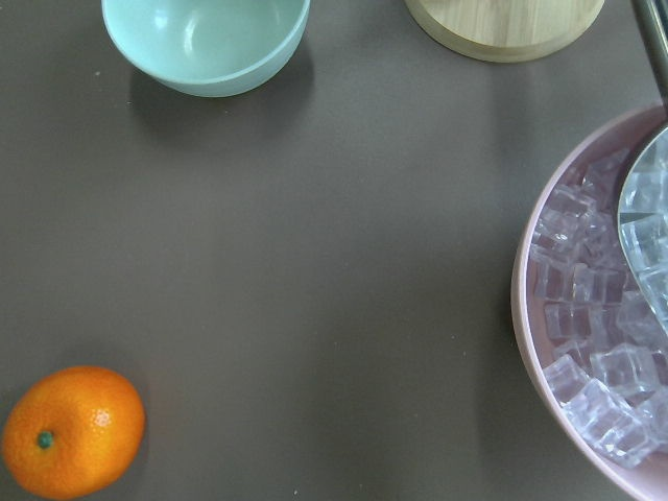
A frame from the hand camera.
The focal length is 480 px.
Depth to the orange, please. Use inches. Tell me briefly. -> 10.4 inches, roughly.
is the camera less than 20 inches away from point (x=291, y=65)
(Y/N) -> Y.
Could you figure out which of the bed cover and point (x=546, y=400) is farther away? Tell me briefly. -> I'd need a view that shows the bed cover, and this one doesn't.
